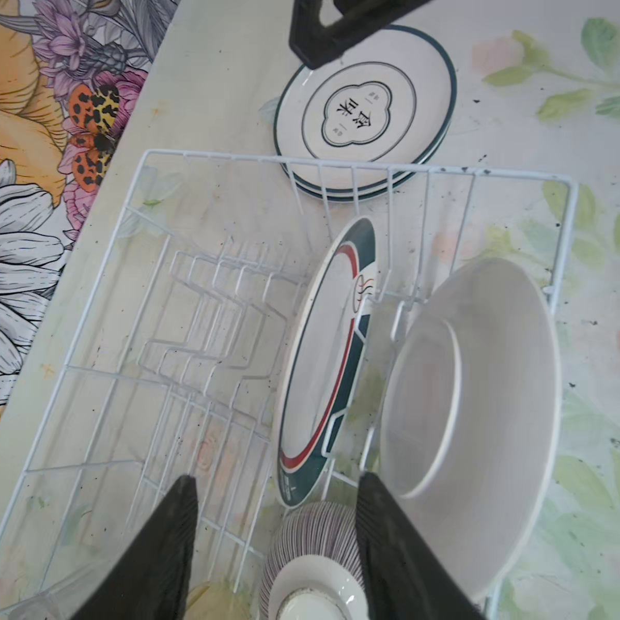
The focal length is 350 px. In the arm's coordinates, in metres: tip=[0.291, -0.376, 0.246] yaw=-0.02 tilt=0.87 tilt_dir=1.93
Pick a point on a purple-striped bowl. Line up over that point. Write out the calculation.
Purple-striped bowl: pixel (309, 537)
Going straight down, the gripper lands at: (381, 447)
Error right in the image ≈ -0.044 m
Error up in the image ≈ -0.050 m
Image right, in the arm's axes = (cos(yaw), sin(yaw)) = (cos(-0.02), sin(-0.02)) = (1.000, -0.020)
Image up, in the arm's axes = (-sin(yaw), cos(yaw)) = (0.020, 1.000)
Move = error right · image right + error up · image up = -0.044 · (1.000, -0.020) + (-0.050) · (0.020, 1.000) = (-0.045, -0.049) m
Target = tip + move = (0.291, -0.376) + (-0.045, -0.049) = (0.246, -0.425) m
Distance to move = √((-0.045)² + (-0.049)²) = 0.067 m
Lined up already (within 0.02 m)? 0.067 ≥ 0.02, so no
